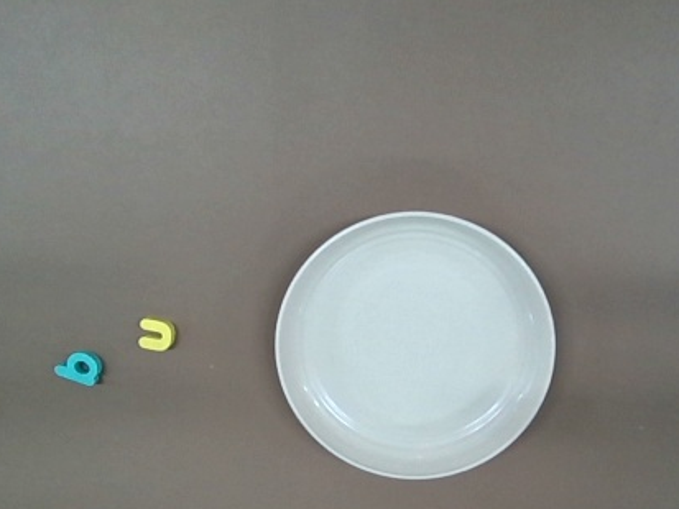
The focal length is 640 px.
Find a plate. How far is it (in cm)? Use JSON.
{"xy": [416, 327], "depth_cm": 46.8}
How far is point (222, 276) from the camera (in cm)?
46.7
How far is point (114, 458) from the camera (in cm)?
51.2
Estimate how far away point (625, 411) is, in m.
0.483
